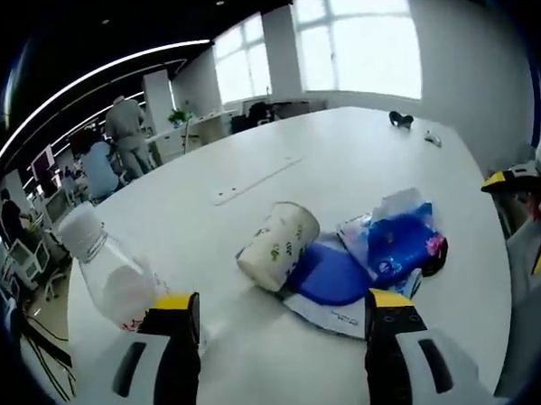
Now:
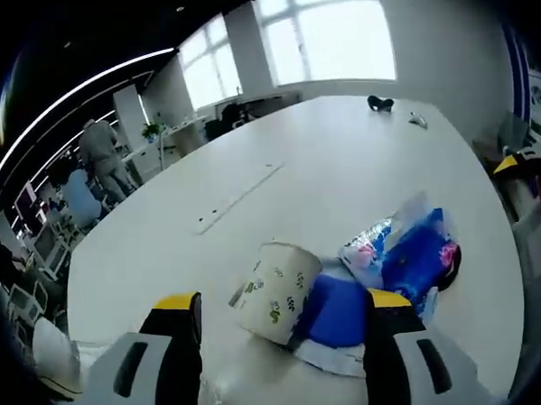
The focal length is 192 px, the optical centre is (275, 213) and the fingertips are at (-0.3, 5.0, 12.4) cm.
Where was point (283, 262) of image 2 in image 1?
[288, 215]
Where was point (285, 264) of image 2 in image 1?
[289, 216]
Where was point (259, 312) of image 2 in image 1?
[262, 251]
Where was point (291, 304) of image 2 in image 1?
[289, 248]
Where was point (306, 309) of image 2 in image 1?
[300, 263]
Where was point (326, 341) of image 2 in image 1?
[314, 296]
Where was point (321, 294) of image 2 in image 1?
[315, 257]
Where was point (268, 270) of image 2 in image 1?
[275, 220]
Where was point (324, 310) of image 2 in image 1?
[316, 270]
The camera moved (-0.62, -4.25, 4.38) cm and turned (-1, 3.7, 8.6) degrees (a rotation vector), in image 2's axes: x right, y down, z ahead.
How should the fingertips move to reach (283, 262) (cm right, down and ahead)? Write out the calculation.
Match in image 1: (288, 215)
Lens distortion: small
Corrected for the turn = (288, 215) rotated by (1, -3.7, -8.6) degrees = (276, 211)
Disparity in y = 211 − 262 = -51 px
Pixels from centre = 211 − 213 = -2 px
Depth = (focal length × move down − pixels from centre × move ahead) ÷ disparity = (192 × (-4.25) − (-2) × 4.38) ÷ (-51) = (-816 − (-8.76)) ÷ (-51) = -807.24 ÷ (-51) = 15.8 cm
Right of the camera ≈ 0.6 cm
Down from the camera ≈ 4.2 cm
Offset = (right, down, depth) − fingertips = (0.6, 4.2, 15.8) − (-0.3, 5.0, 12.4) = (0.9, -0.8, 3.4) cm
Would closing now pinch that exact spot? no
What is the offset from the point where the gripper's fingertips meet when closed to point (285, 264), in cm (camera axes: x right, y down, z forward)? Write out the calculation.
Match in image 1: (289, 216)
Lens distortion: small
Corrected for the turn = (289, 216) rotated by (1, -3.7, -8.6) degrees = (277, 211)
Disparity in y = 211 − 264 = -53 px
Pixels from centre = 211 − 213 = -2 px
Depth = (focal length × move down − pixels from centre × move ahead) ÷ disparity = (192 × (-4.25) − (-2) × 4.38) ÷ (-53) = (-816 − (-8.76)) ÷ (-53) = -807.24 ÷ (-53) = 15.2 cm
Right of the camera = (x − centre x) × depth ÷ focal length = (285 − 275) × 15.2 ÷ 192 = 0.8 cm
Down from the camera = (y − centre y) × depth ÷ focal length = (264 − 213) × 15.2 ÷ 192 = 4.0 cm
Offset = (right, down, depth) − fingertips = (0.8, 4.0, 15.2) − (-0.3, 5.0, 12.4) = (1.1, -1.0, 2.8) cm
Would closing now pinch that exact spot? no
